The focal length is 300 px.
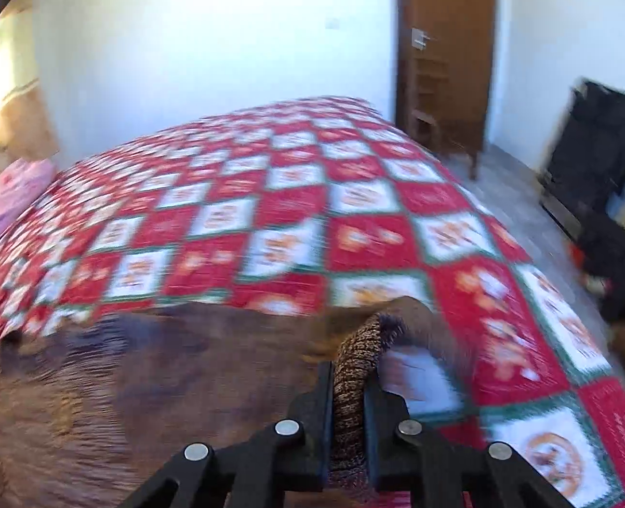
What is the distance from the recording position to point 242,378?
0.20 metres

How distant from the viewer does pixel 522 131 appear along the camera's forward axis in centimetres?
173.1

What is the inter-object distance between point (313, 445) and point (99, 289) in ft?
1.23

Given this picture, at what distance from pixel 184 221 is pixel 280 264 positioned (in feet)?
0.64

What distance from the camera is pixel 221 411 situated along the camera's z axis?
7.11 inches

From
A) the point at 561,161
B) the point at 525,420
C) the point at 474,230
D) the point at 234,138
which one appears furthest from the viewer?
the point at 561,161

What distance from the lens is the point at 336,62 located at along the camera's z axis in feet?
5.92

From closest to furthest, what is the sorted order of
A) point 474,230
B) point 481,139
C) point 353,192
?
point 474,230 < point 353,192 < point 481,139

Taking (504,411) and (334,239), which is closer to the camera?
(504,411)

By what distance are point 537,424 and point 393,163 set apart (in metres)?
0.44

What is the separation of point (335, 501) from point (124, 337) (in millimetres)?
216

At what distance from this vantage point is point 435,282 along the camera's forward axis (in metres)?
0.26

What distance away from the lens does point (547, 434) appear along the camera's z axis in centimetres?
12.2

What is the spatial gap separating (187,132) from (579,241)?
1.85 metres

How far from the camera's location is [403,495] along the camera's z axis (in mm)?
122

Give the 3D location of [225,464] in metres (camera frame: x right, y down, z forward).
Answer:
(-0.024, 0.053, 0.060)

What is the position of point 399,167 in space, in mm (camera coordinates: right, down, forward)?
(142, -147, 466)

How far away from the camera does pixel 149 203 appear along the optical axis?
0.47 metres

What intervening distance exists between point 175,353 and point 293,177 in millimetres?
330

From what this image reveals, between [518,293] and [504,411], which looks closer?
[504,411]

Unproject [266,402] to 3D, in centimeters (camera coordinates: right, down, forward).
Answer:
(-3.3, 9.9, 18.1)

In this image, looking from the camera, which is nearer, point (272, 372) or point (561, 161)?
point (272, 372)

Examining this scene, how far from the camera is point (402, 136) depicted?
61.5 centimetres
